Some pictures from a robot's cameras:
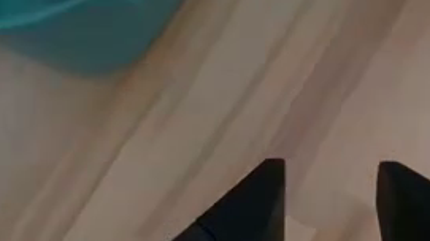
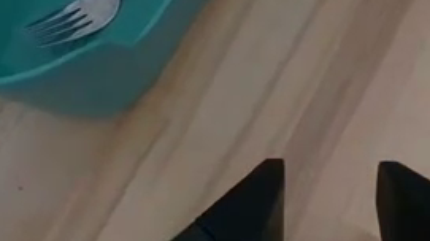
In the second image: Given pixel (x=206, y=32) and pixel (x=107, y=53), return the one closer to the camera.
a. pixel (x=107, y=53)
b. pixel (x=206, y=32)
a
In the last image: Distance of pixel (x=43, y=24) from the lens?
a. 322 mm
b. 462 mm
a
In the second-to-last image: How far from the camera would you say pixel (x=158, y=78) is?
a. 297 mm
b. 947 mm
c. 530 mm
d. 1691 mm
a
